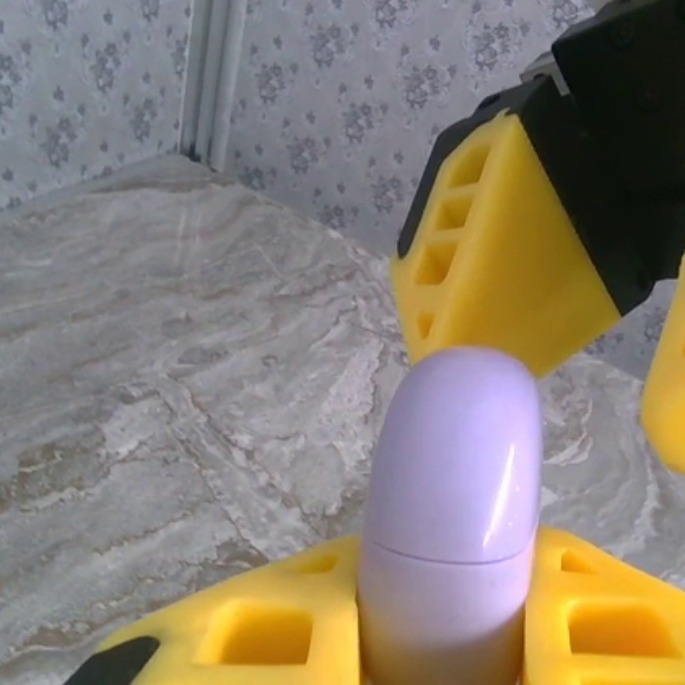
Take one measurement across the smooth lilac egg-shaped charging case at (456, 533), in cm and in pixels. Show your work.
True span ≈ 1.9 cm
Edge pixels: (365, 524), (533, 542)
Span in the image = √((533 − 365)² + (542 − 524)²) = 169 px
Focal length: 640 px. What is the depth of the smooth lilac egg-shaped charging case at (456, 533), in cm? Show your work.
Distance from the camera = focal length × true span / span in the image = 640 × 1.9 / 169 = 7.2 cm
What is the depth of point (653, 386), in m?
0.084
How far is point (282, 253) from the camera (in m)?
0.640
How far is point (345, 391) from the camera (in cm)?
51.1
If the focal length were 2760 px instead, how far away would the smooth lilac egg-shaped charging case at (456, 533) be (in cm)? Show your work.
Distance from the camera = focal length × true span / span in the image = 2760 × 1.9 / 169 = 31.0 cm
